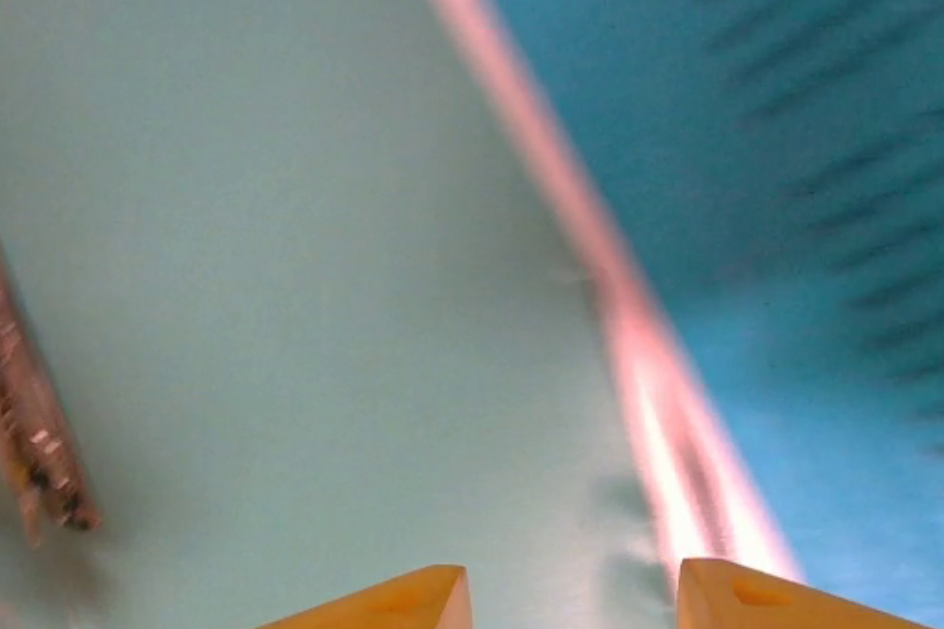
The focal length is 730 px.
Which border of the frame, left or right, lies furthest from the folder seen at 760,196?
left
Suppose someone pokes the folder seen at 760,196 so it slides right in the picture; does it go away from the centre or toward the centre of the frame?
away from the centre
